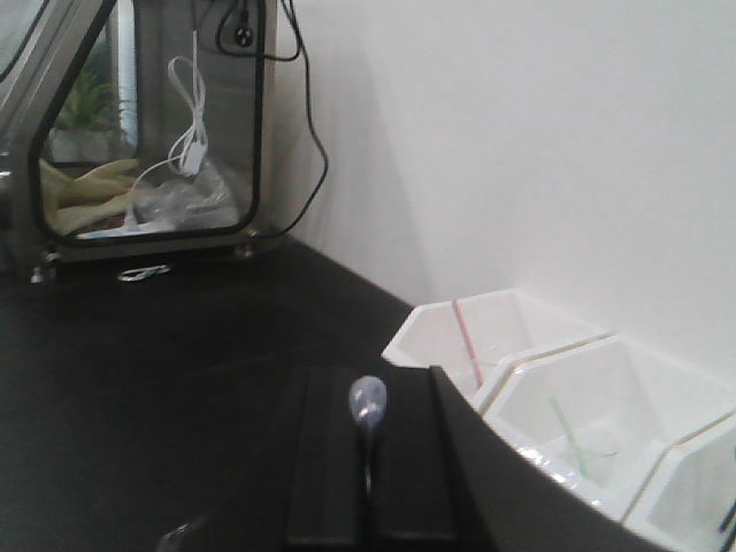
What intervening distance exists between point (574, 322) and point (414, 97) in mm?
453

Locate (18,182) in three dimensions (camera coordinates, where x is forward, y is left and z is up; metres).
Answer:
(0.900, 0.551, 0.121)

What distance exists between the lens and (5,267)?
1014 millimetres

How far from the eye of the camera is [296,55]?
110.2 centimetres

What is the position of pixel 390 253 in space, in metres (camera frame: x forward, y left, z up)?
(1.042, -0.043, 0.009)

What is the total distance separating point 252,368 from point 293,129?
684 mm

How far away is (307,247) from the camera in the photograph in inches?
50.53

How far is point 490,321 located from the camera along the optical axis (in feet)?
2.509

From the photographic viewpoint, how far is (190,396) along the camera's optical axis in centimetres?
67.2

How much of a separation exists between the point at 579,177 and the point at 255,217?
65.7 cm

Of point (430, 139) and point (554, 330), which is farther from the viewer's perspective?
point (430, 139)

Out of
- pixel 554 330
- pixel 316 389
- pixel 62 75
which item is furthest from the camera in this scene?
pixel 62 75

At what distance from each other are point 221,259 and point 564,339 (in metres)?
0.706

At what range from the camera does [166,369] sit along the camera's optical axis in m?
0.726

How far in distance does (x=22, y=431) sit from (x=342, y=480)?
630mm

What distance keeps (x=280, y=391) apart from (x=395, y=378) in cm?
61.8

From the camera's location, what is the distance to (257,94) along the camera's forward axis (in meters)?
1.063

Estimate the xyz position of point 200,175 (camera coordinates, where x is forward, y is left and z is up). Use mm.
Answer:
(1083, 318, 159)

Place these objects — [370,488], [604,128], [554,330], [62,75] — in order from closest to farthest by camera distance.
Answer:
[370,488] → [604,128] → [554,330] → [62,75]

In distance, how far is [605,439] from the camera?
0.624m

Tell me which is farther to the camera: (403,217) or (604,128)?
(403,217)

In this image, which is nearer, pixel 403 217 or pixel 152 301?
pixel 152 301

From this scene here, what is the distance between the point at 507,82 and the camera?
0.789 m
